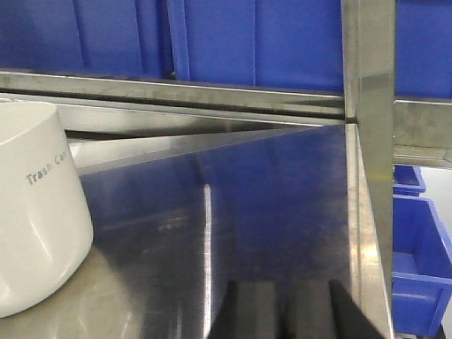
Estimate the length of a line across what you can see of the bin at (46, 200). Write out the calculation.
Actual size ≈ 14.6 cm
Opposite edges: (46, 103), (46, 297)
Size in the image = 297 - 103 = 194 px
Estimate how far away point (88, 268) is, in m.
0.330
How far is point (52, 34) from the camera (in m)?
0.625
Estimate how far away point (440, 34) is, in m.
0.561
